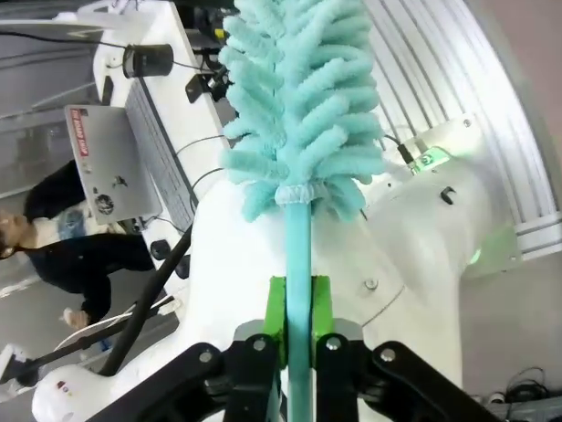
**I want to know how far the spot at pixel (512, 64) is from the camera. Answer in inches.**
13.5 in

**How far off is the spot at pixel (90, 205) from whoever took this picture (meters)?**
0.711 m

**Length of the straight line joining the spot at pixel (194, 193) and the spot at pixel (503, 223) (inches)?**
24.6 in

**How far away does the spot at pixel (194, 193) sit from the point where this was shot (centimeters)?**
74.3 cm

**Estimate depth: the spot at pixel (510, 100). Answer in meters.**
0.364 m

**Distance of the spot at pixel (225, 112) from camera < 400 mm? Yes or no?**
No

